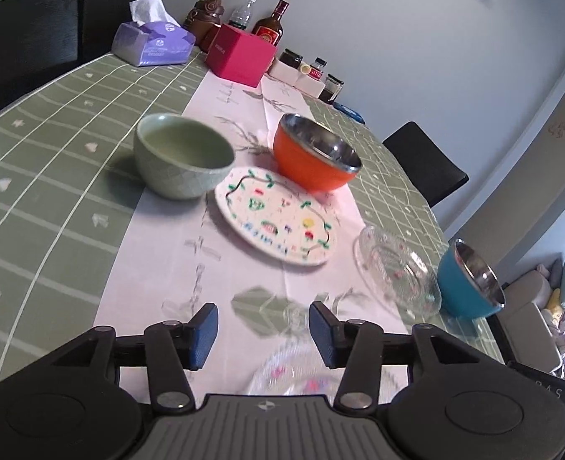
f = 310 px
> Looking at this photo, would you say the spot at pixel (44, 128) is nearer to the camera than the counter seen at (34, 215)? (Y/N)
N
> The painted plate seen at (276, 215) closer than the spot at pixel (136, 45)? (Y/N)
Y
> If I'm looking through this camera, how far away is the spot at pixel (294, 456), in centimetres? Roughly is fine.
4cm.
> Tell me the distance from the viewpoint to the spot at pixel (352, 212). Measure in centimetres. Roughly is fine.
Estimated at 47cm.
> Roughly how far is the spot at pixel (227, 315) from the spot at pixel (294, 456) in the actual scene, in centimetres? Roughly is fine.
Estimated: 18cm.
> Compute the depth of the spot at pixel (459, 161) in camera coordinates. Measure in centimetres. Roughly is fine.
132cm or so.
